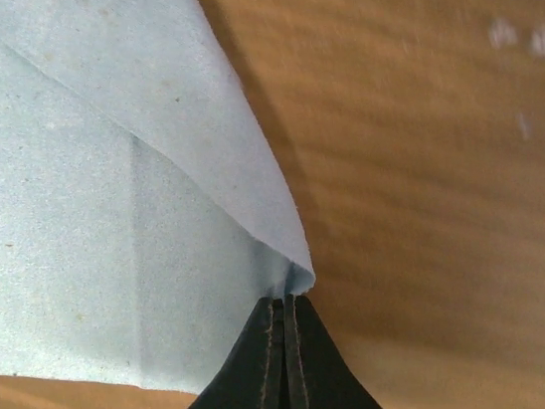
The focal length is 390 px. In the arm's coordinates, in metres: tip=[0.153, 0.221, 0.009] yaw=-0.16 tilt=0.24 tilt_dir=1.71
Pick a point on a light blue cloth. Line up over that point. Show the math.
Light blue cloth: pixel (131, 223)
Spot straight below the gripper: (284, 317)
Error right in the picture: about -0.035 m
Error up in the picture: about 0.025 m
Picture right, in the arm's axes = (cos(yaw), sin(yaw)) = (cos(-0.16), sin(-0.16)) = (0.987, -0.159)
Picture up, in the arm's axes = (-sin(yaw), cos(yaw)) = (0.159, 0.987)
Move = error right * picture right + error up * picture up = -0.035 * (0.987, -0.159) + 0.025 * (0.159, 0.987) = (-0.031, 0.030) m
Goal = tip + move = (0.153, 0.221) + (-0.031, 0.030) = (0.122, 0.251) m
Distance to move = sqrt((-0.031)^2 + 0.030^2) = 0.043 m
Lined up before moving (within 0.02 m)? 0.043 >= 0.02, so no
